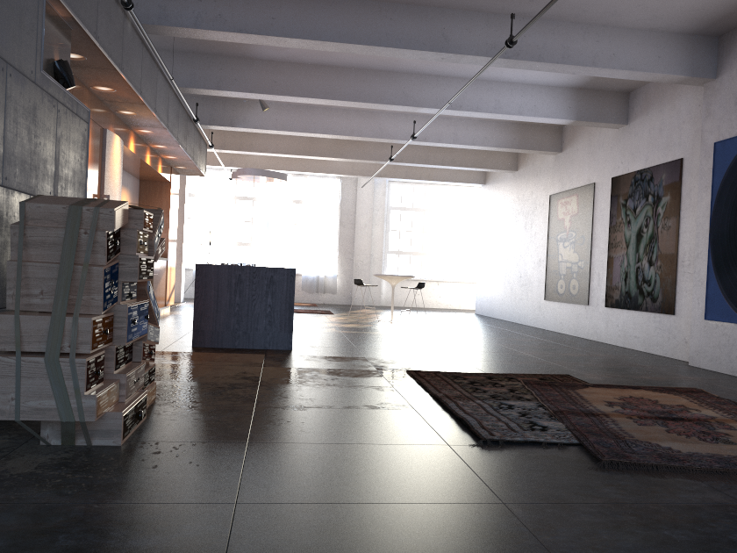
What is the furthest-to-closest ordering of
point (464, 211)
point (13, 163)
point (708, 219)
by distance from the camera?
point (464, 211) > point (708, 219) > point (13, 163)

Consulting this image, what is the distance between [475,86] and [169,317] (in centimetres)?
666

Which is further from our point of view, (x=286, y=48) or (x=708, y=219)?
(x=286, y=48)

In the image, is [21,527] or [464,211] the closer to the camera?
[21,527]

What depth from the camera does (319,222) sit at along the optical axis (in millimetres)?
22949

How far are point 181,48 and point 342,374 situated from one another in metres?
6.17

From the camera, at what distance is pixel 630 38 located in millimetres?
9011

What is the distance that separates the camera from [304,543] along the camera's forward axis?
2668 mm

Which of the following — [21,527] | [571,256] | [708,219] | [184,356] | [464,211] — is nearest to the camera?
[21,527]

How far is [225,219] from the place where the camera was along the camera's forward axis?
74.1 ft

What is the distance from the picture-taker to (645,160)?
11.4m

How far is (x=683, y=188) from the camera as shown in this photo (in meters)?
10.2

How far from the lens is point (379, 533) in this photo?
2.80 meters

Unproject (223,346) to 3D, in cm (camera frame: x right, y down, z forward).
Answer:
(-168, 81, 908)

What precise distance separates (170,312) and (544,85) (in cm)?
819

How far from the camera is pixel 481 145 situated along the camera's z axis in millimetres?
14745

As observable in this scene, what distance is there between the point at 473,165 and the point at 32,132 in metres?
13.6

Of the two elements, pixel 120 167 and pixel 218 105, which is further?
pixel 218 105

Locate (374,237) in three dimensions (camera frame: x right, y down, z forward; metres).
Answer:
(0.17, -1.16, 23.08)

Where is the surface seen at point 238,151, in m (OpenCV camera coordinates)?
(-2.83, -2.72, 17.15)

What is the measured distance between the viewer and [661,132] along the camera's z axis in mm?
10885

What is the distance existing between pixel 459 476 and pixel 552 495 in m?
0.47

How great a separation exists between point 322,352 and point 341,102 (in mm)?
4327
